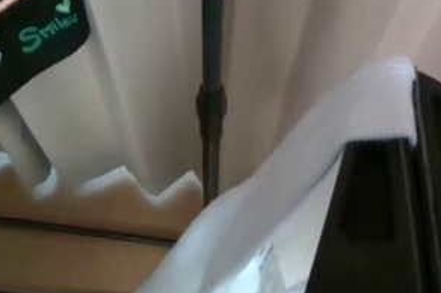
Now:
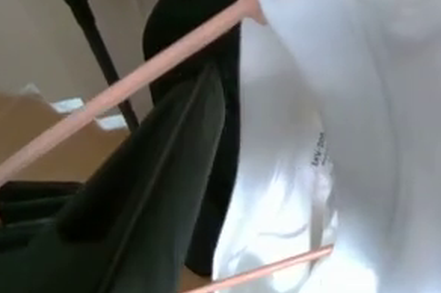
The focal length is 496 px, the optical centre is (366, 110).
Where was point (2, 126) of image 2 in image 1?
out of view
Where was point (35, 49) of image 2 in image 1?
out of view
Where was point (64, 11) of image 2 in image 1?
out of view
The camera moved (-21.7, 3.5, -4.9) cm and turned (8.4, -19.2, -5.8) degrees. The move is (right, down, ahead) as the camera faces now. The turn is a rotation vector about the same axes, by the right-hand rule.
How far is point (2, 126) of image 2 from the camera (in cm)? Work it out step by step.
Same point in image 1: out of view, so can't triangulate
Depth: about 148.6 cm
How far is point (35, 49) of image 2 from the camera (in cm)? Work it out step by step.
Same point in image 1: out of view, so can't triangulate
Depth: about 130.2 cm
